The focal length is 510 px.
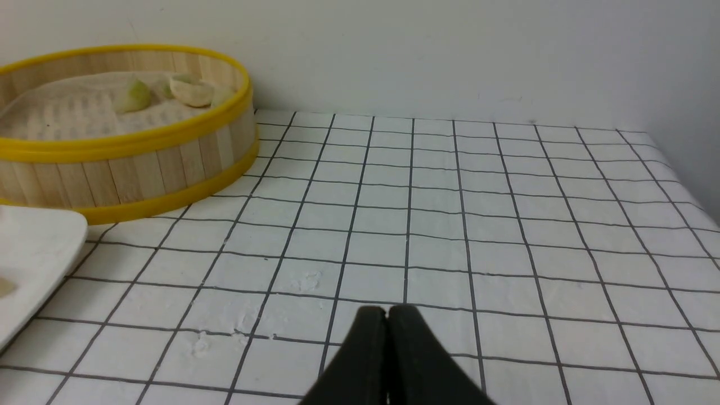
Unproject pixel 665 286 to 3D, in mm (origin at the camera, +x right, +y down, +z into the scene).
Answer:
(211, 53, 368)

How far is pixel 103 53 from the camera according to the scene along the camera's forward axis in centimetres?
56.1

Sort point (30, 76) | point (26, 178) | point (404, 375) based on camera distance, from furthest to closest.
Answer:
point (30, 76), point (26, 178), point (404, 375)

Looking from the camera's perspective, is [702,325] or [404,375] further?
[702,325]

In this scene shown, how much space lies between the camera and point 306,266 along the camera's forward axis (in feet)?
1.237

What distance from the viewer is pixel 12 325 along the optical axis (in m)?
0.293

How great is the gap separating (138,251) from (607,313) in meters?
0.338

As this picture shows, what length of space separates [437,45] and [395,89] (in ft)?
0.225

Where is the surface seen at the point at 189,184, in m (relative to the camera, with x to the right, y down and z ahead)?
(-0.153, -0.023, 0.432)

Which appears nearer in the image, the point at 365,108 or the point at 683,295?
the point at 683,295

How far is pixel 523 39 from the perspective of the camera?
54.4 cm

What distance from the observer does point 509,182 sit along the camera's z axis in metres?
0.487

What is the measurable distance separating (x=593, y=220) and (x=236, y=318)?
0.301m

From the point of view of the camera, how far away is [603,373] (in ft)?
0.989

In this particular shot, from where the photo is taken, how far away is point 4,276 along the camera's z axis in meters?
0.349

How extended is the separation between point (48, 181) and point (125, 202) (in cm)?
5.5

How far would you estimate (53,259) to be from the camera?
13.95 inches
